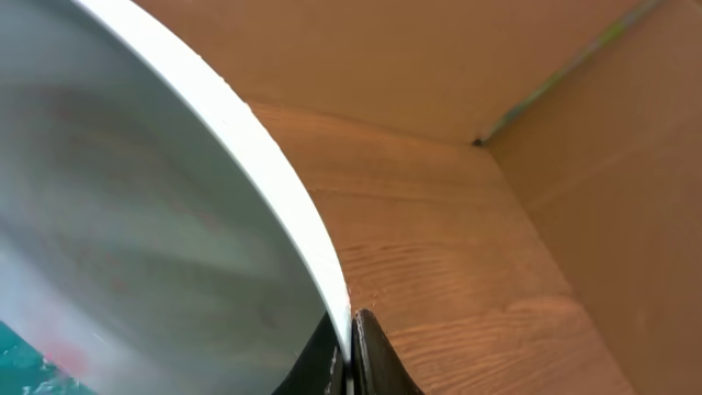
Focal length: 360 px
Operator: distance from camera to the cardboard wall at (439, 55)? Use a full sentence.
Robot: The depth of the cardboard wall at (439, 55) is 60 cm.
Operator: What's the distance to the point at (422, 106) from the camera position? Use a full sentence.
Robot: Looking through the camera, the point at (422, 106) is about 69 cm away.
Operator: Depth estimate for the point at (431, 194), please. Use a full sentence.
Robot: The distance between the lens and the point at (431, 194) is 66 cm.
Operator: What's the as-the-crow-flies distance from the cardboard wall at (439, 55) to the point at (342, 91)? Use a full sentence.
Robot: Measured in 3D, the distance from the cardboard wall at (439, 55) to the point at (342, 91) is 18 cm.
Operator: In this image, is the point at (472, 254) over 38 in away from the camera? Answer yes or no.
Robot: no
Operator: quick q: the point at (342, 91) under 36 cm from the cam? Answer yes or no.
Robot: no
